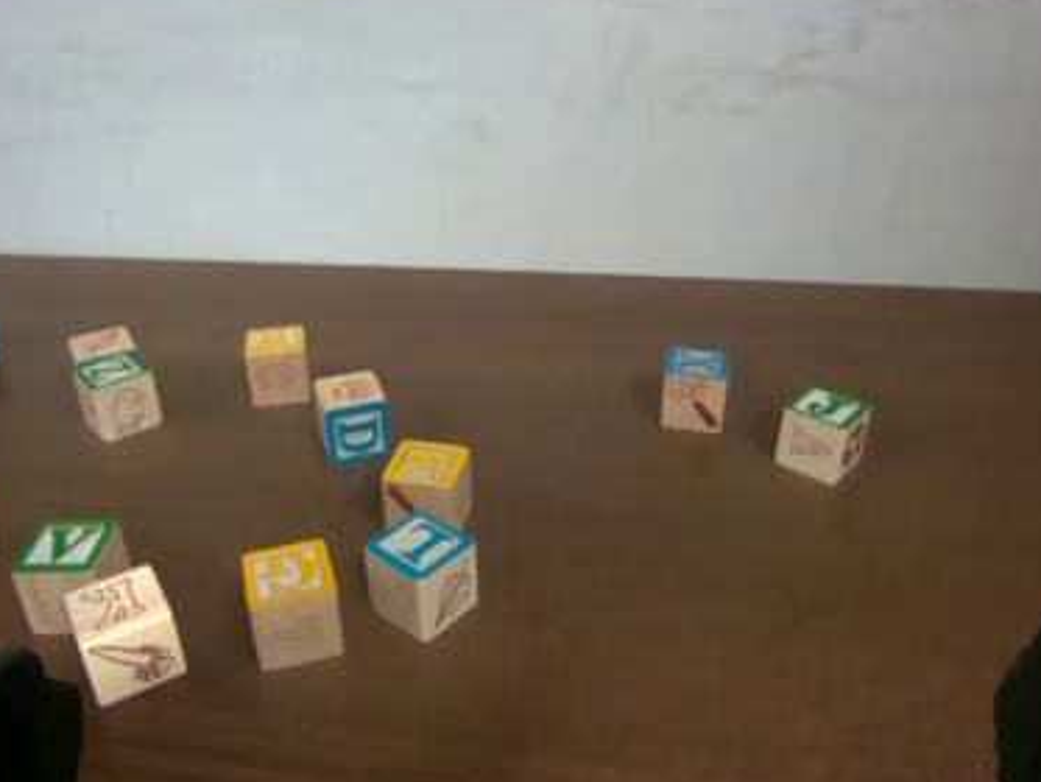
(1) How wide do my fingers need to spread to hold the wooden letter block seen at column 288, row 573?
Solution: 0.031 m
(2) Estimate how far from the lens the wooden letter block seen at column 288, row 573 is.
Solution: 0.328 m
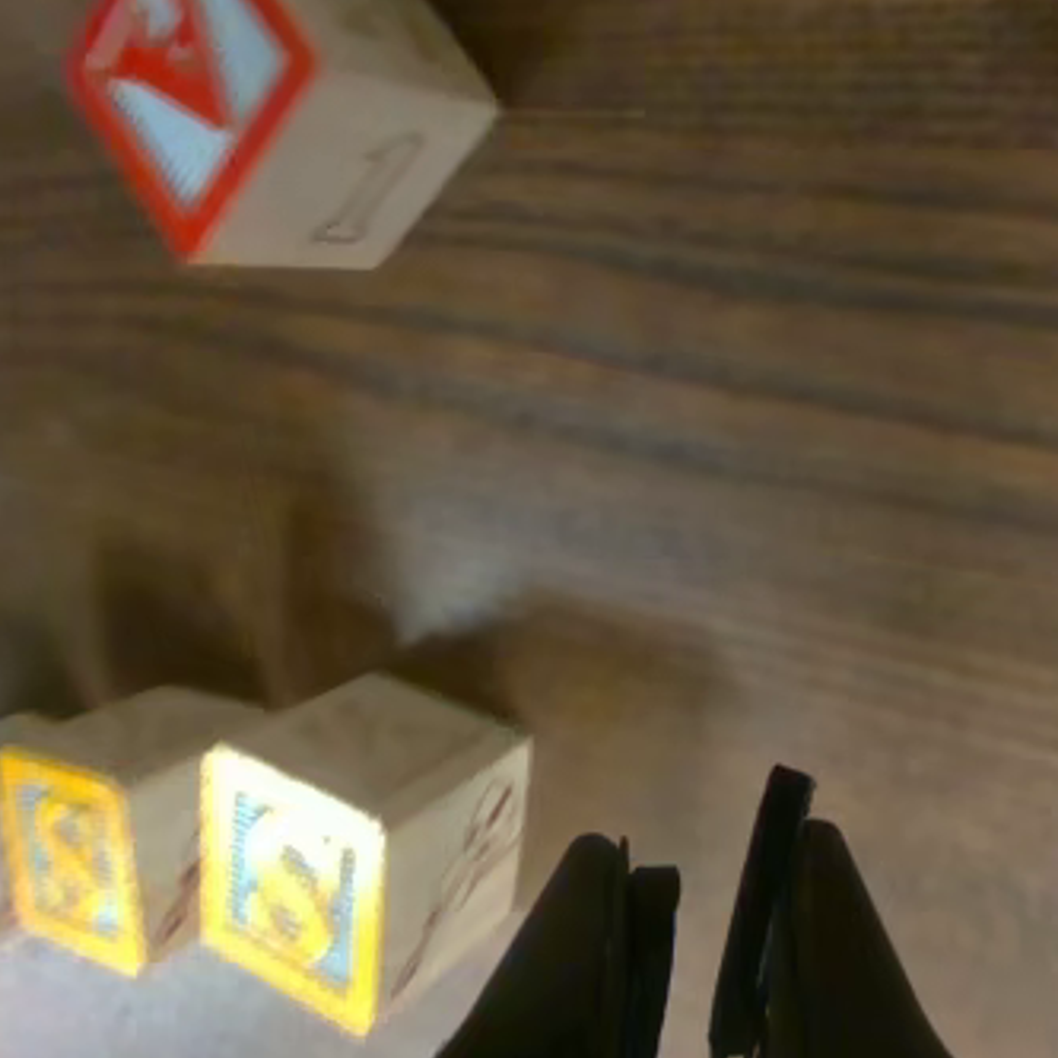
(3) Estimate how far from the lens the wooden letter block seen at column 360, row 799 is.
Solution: 0.126 m
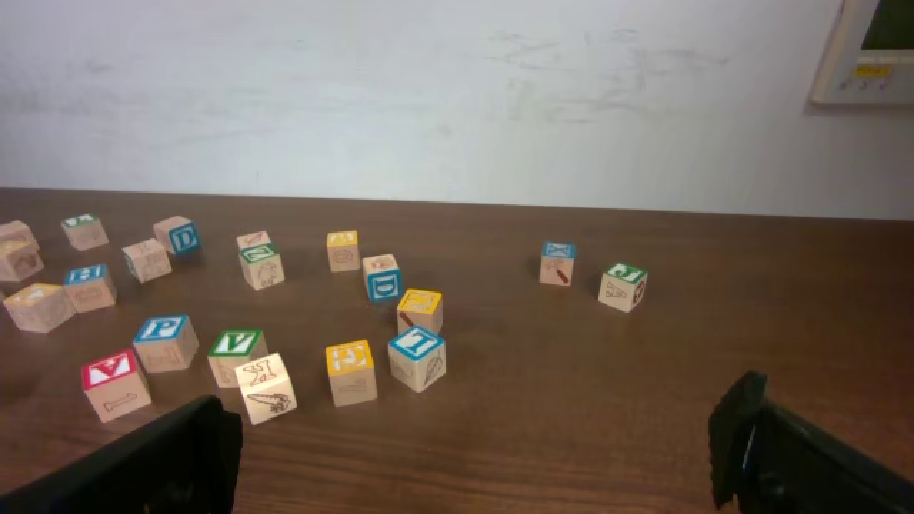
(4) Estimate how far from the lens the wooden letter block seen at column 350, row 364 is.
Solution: 0.322 m
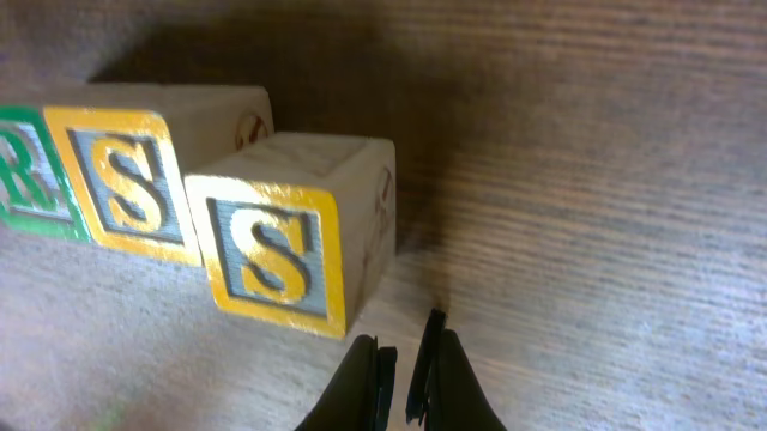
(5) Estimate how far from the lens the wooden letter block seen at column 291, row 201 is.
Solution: 0.060 m
